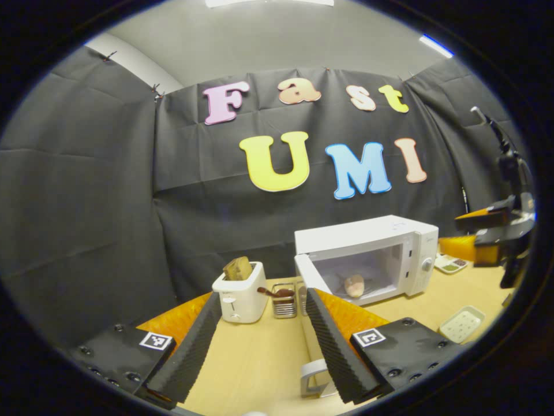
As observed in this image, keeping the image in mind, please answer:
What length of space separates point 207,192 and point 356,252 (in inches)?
29.11

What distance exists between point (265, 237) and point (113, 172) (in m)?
0.82

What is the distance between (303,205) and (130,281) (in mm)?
926

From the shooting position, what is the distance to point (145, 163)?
0.76 m

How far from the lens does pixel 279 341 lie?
0.41 metres

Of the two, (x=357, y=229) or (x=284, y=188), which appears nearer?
(x=357, y=229)

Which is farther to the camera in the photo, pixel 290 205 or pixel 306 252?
pixel 290 205

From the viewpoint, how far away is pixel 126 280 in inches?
20.83

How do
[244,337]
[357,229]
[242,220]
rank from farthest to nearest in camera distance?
1. [242,220]
2. [357,229]
3. [244,337]

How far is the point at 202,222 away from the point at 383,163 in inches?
42.58

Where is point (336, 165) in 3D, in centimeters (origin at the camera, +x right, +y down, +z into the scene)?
(32.3, -25.7, 93.2)

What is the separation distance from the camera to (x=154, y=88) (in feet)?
2.82

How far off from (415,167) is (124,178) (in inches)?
64.24

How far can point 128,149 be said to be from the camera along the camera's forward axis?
65.5 centimetres

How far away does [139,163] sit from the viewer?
0.72m

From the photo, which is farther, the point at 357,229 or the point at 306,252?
the point at 357,229

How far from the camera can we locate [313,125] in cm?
94.6

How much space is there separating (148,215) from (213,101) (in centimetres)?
87.1

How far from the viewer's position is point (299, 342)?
15.66 inches

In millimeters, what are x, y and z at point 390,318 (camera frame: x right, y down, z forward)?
(365, 380, 392)

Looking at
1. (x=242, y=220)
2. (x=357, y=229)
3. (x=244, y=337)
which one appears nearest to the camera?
(x=244, y=337)

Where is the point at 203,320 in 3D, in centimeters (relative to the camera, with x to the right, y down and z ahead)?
(-4.5, 8.2, 9.0)

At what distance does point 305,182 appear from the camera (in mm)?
926
